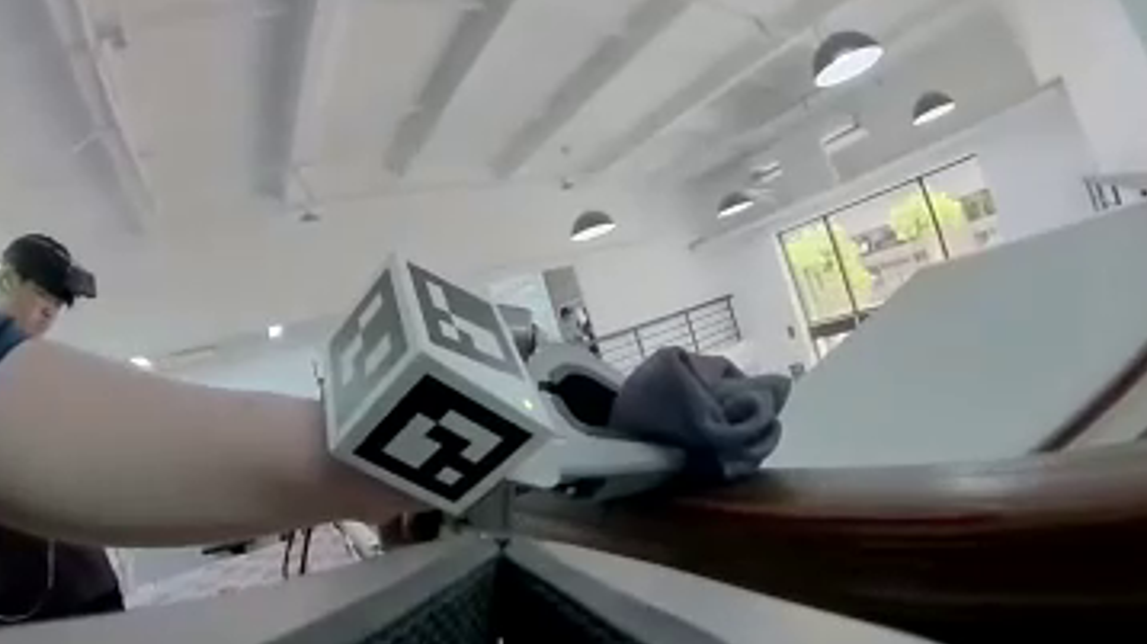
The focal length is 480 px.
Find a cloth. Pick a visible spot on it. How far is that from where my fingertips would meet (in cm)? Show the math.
Where the fingertips would meet: at (484, 540), depth ≈ 10.7 cm
Cloth: at (693, 402), depth ≈ 24.9 cm
Ahead = object depth - fingertip depth = 24.9 - 10.7 = 14.2 cm
Right of the fingertips ≈ 10.3 cm
Down from the fingertips ≈ -0.5 cm
Straight-line distance = √(ahead² + right² + down²) = √(14.2² + 10.3² + (-0.5)²) = 17.5 cm
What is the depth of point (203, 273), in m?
4.557
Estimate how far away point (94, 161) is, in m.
3.170
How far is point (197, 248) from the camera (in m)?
4.550
